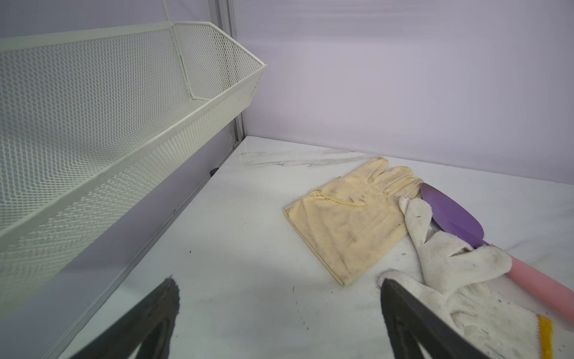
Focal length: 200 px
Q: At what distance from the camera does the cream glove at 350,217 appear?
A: about 30.9 cm
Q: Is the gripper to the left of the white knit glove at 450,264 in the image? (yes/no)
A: yes
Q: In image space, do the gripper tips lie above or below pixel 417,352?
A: above
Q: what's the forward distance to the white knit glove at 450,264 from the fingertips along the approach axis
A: about 10.2 cm
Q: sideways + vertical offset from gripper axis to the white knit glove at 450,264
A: right 19.7 cm, down 10.1 cm
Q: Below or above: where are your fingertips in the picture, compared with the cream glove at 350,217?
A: below
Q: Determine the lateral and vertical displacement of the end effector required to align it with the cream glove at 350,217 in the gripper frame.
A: right 10.9 cm, down 10.4 cm
